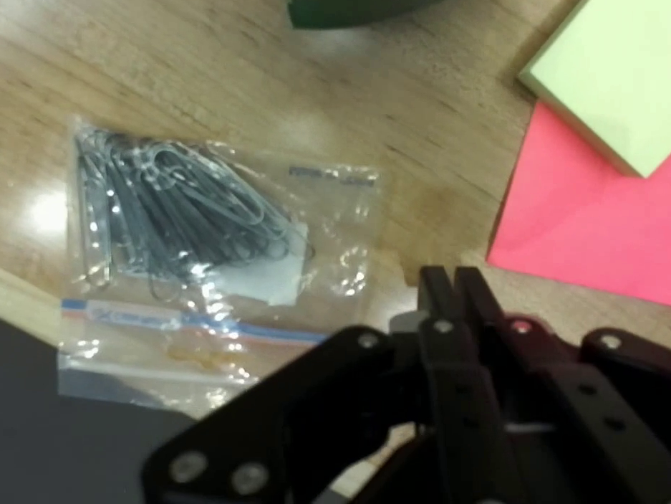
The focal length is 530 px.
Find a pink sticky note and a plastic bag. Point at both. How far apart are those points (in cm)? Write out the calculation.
Pink sticky note: at (604, 230), depth: about 18.0 cm
Plastic bag: at (223, 234), depth: about 18.2 cm
Gap across the image: about 13.1 cm
Depth gap = 18.2 - 18.0 = 0.2 cm
Total distance = sqrt(gap across the image^2 + depth gap^2) = sqrt(13.1^2 + 0.2^2) = 13.1 cm
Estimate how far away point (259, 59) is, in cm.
16.7
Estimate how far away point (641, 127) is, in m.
0.160
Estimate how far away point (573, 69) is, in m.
0.156
